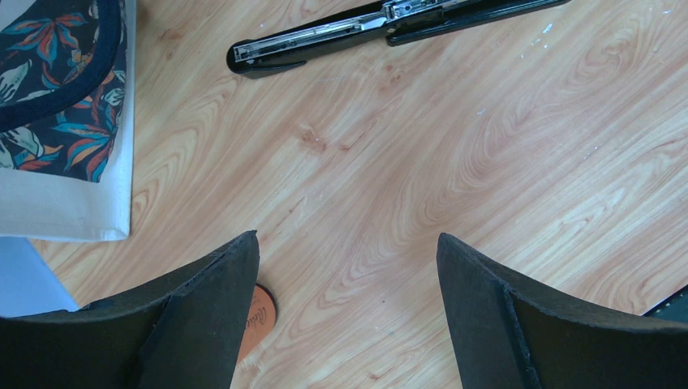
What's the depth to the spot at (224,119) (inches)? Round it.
13in
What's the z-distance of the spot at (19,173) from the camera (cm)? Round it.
28cm
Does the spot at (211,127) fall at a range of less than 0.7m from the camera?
yes
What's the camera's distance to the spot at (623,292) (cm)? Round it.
27cm
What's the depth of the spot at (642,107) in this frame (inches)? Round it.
10in
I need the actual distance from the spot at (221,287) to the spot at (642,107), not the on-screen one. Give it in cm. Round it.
32cm
